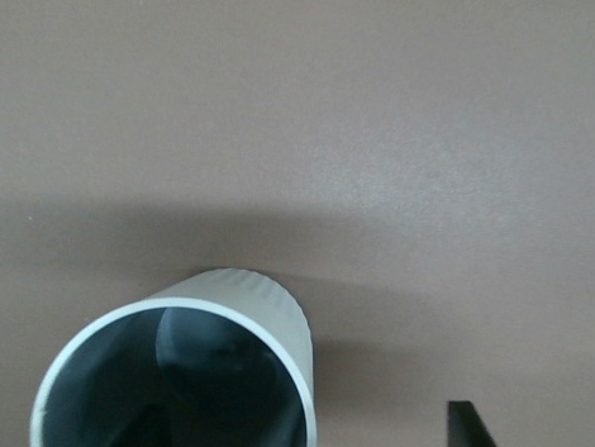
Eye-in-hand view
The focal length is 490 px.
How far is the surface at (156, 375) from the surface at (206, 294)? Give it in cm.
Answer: Looks like 8.8 centimetres.
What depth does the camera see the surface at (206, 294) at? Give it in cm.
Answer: That's 16.1 centimetres.
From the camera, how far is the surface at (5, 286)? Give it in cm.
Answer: Estimated at 23.7 centimetres.
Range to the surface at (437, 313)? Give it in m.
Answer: Maybe 0.227 metres.
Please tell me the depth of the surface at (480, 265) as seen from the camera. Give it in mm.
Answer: About 225 millimetres.
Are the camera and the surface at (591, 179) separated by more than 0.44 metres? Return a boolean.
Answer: False
